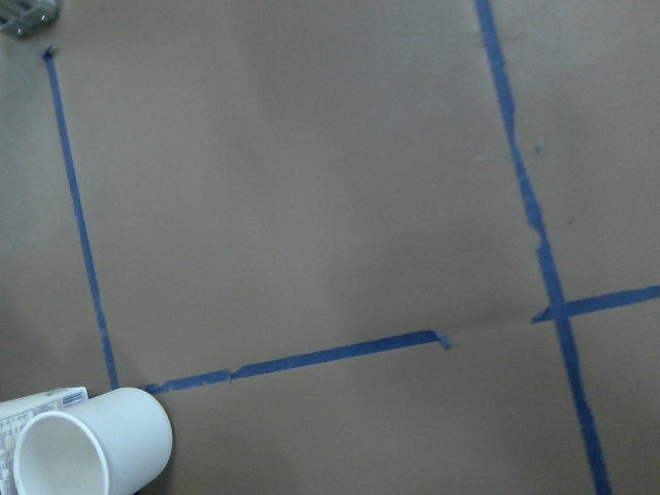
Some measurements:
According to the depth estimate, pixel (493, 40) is 34 cm from the camera.
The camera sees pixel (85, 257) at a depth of 46 cm.
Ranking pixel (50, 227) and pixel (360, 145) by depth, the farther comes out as pixel (50, 227).
